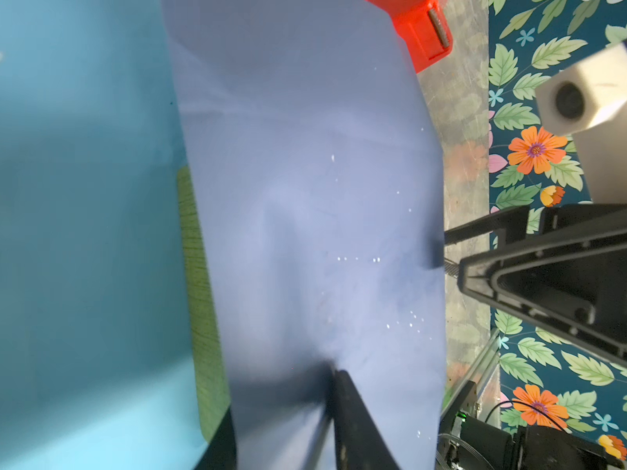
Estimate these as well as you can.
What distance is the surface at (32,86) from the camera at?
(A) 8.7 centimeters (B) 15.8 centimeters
(A)
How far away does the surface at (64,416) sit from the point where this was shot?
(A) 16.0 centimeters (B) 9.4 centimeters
(B)
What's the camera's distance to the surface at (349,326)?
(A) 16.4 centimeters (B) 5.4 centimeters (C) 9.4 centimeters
(C)
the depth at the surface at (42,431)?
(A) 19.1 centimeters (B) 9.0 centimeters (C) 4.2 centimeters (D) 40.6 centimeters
(B)
